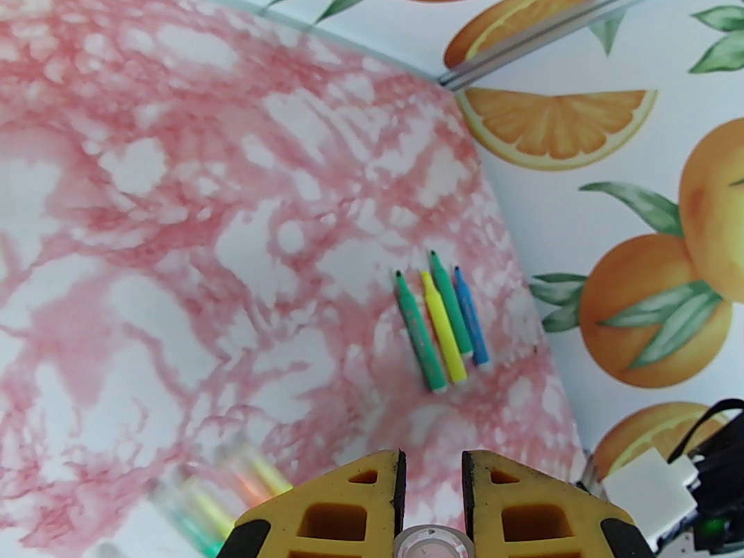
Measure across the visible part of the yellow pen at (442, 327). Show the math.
True size ≈ 11.9 cm
Opposite edges: (424, 271), (460, 381)
Size in the image = √((460 - 424)² + (381 - 271)²) = 116 px
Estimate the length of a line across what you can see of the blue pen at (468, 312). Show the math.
True size ≈ 12.0 cm
Opposite edges: (455, 267), (484, 367)
Size in the image = √((484 - 455)² + (367 - 267)²) = 104 px
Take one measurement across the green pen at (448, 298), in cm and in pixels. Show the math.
True size ≈ 12.1 cm
Opposite edges: (431, 250), (470, 356)
Size in the image = √((470 - 431)² + (356 - 250)²) = 113 px
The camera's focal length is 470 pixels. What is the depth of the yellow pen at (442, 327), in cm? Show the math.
Depth = focal length · true size / size in the image = 470 · 11.9 / 116 = 48.2 cm
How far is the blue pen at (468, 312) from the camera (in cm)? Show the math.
Depth = focal length · true size / size in the image = 470 · 12.0 / 104 = 54.2 cm
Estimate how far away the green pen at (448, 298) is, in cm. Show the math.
Depth = focal length · true size / size in the image = 470 · 12.1 / 113 = 50.3 cm
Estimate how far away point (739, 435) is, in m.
0.213
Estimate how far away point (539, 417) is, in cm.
62.3
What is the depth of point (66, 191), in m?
0.198
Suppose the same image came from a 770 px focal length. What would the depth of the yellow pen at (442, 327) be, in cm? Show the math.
Depth = focal length · true size / size in the image = 770 · 11.9 / 116 = 79.0 cm
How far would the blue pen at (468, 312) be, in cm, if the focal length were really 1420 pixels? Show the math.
Depth = focal length · true size / size in the image = 1420 · 12.0 / 104 = 163.8 cm
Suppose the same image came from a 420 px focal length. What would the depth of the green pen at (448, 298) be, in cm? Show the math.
Depth = focal length · true size / size in the image = 420 · 12.1 / 113 = 45.0 cm
